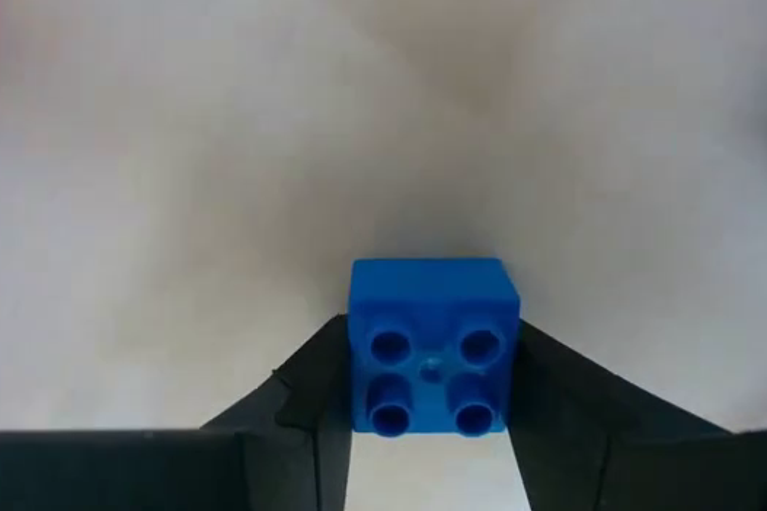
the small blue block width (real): 0.030 m.
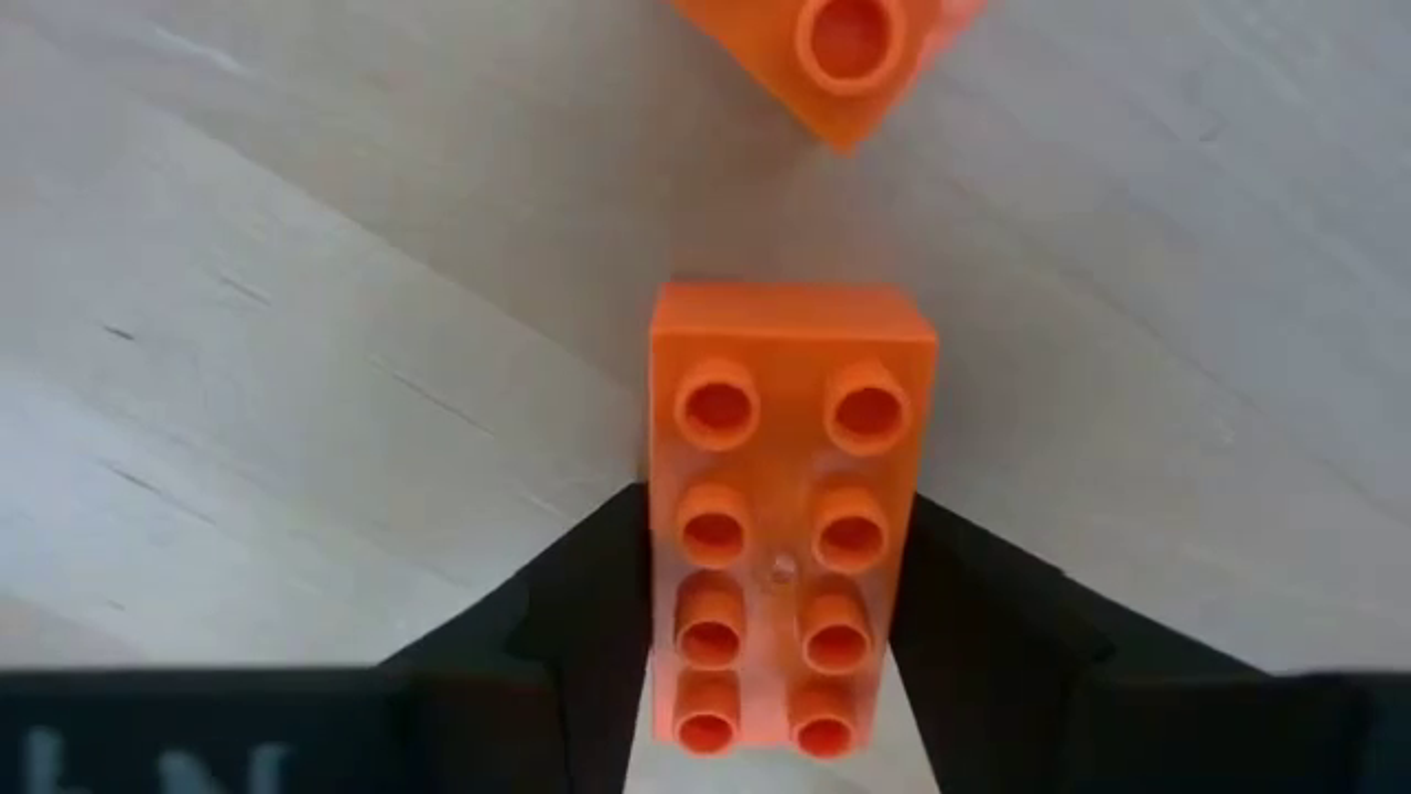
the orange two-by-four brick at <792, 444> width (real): 0.031 m.
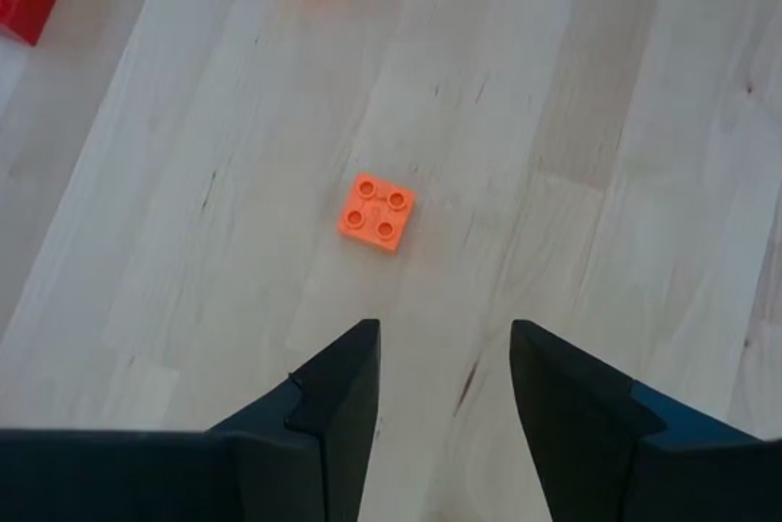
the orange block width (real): 0.032 m.
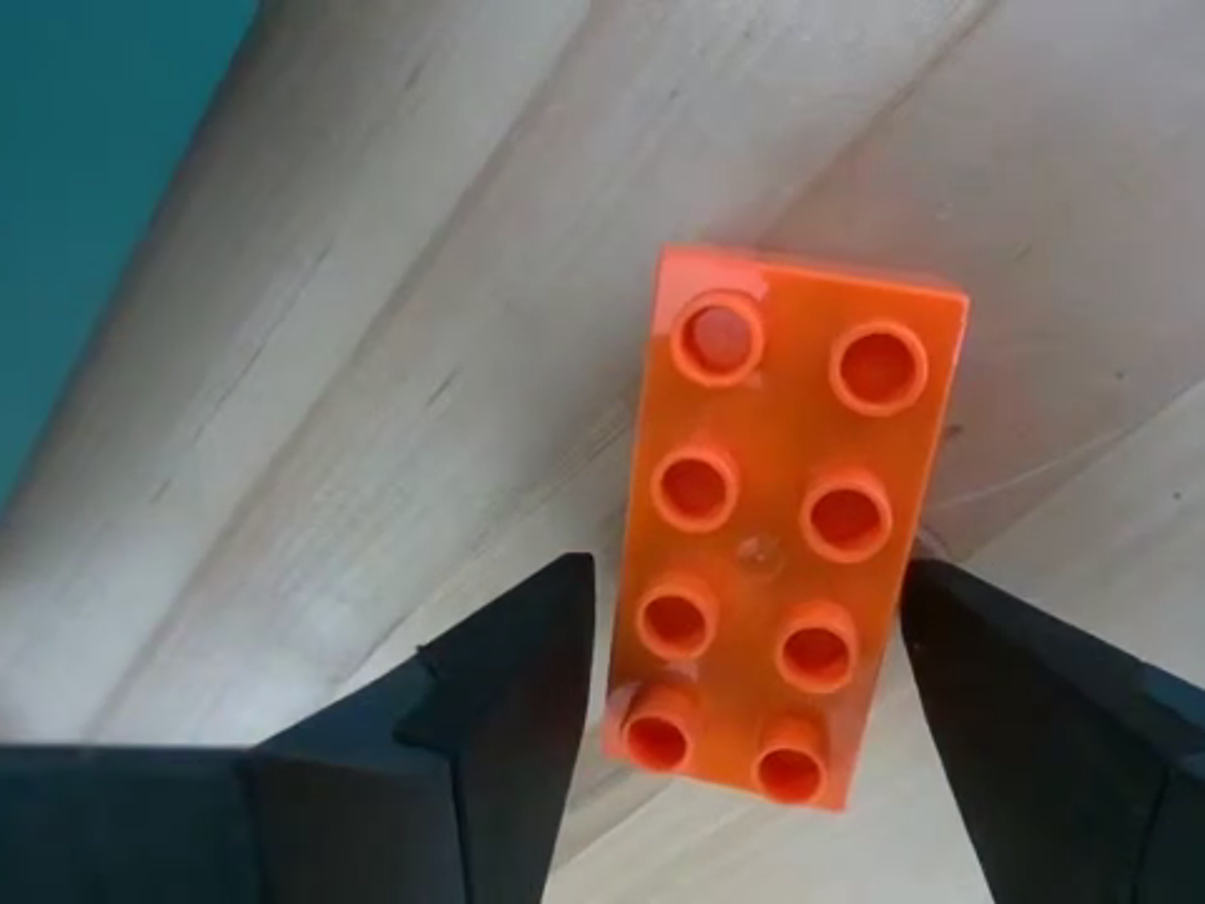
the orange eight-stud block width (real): 0.029 m.
